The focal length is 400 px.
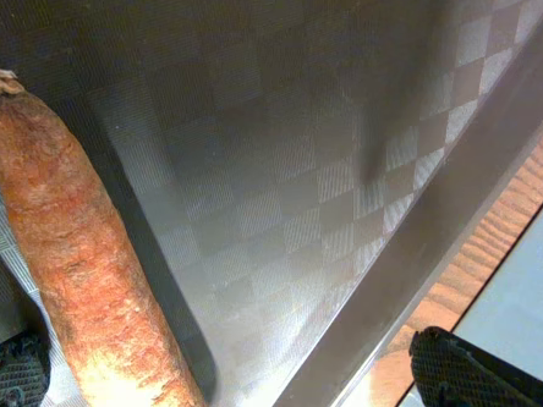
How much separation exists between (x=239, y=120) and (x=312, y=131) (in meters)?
0.022

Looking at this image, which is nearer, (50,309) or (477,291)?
(50,309)

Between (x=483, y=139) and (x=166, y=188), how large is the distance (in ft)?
0.340

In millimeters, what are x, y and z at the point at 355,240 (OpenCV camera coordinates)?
(27, 12, 133)

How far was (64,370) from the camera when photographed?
9.6 cm

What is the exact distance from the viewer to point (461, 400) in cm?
7.7

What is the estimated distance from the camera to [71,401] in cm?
10.2

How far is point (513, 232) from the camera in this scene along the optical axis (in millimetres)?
197

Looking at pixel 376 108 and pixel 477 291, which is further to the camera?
pixel 477 291

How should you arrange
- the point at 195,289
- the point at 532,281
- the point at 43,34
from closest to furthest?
1. the point at 43,34
2. the point at 195,289
3. the point at 532,281

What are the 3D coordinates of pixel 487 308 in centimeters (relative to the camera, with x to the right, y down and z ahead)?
(10.4, 5.1, 20.4)

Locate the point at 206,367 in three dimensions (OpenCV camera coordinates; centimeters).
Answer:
(-2.1, 5.2, 12.4)

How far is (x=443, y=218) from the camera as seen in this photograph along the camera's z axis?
138mm

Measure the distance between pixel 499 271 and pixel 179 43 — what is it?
0.629 ft

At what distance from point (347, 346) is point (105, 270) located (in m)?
0.104

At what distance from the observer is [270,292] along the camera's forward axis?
0.403ft

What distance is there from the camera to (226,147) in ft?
0.304

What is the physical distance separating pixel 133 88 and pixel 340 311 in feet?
0.348

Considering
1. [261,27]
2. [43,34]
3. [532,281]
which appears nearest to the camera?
[43,34]

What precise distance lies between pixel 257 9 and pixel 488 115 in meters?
0.089

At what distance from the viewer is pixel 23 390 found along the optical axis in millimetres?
77

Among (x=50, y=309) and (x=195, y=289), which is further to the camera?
(x=195, y=289)

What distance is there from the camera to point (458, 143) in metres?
0.136
